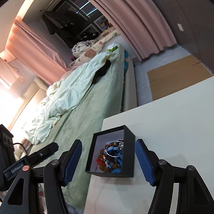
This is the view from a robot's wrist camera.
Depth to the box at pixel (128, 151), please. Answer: 21.8 cm
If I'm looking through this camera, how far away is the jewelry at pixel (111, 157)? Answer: 23.0 cm
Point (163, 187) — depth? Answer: 4.5 cm
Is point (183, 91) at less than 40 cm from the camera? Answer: yes
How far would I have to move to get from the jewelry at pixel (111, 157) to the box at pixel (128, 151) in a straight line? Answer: 4.4 cm
